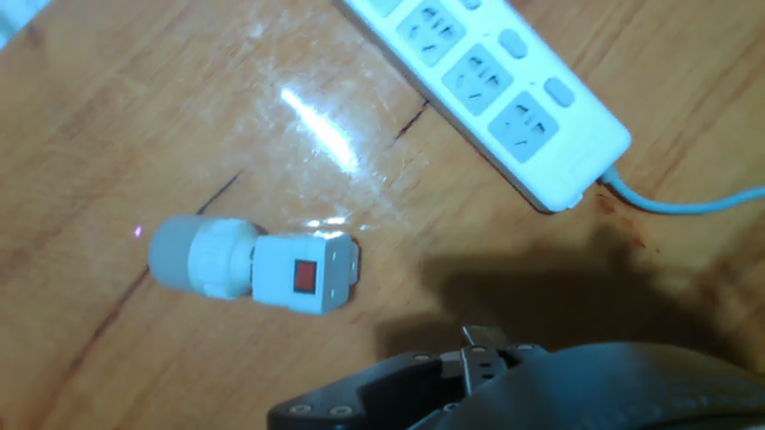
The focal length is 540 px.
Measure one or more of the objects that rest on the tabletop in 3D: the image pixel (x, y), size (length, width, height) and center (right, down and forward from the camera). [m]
- white plug socket adapter: [224, 258], [0.124, 0.046, 0.078], [-0.078, 0.027, 0.334] m

